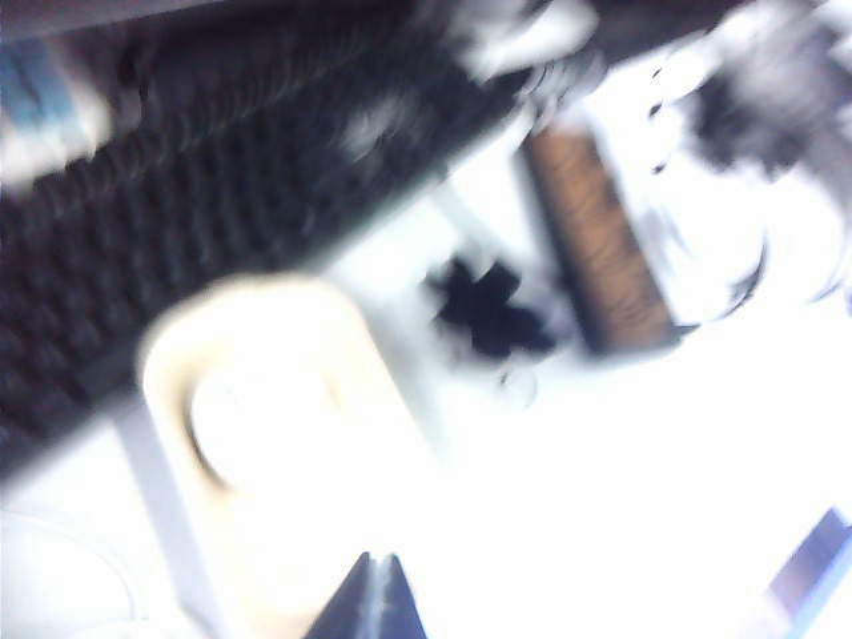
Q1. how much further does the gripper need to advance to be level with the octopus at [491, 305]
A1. 323 mm.

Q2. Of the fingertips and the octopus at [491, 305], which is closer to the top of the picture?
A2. The octopus at [491, 305].

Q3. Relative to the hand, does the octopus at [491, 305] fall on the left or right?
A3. Right.

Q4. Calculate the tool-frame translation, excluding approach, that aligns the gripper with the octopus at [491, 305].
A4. Right 46 mm and down 122 mm.

